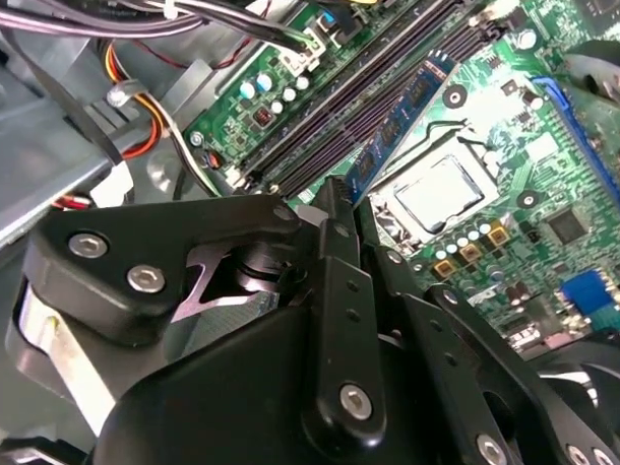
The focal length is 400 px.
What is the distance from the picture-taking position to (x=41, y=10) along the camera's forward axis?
0.448 feet

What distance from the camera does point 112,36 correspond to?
0.489 ft

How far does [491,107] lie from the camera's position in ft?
0.66

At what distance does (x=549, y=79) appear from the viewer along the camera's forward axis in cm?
17.8

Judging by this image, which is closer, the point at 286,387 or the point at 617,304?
the point at 286,387

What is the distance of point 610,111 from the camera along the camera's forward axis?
0.473ft

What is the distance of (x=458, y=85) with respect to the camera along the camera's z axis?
19.8cm

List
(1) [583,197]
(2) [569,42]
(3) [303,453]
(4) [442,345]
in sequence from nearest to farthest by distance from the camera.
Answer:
(3) [303,453] → (4) [442,345] → (2) [569,42] → (1) [583,197]

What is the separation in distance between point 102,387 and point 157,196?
0.21 metres

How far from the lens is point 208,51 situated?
21.5 centimetres

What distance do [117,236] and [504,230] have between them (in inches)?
8.40

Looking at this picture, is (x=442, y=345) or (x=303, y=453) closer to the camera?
(x=303, y=453)

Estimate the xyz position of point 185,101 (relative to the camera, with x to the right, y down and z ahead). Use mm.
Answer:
(-69, -73, 223)

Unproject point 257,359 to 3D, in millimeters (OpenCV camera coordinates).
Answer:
(-9, 23, 73)

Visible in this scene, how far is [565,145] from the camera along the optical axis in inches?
8.21

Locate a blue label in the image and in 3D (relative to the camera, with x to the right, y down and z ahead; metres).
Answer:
(406,113), at (0.034, -0.042, 0.143)

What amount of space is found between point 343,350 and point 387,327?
32mm

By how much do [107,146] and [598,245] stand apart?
269 millimetres
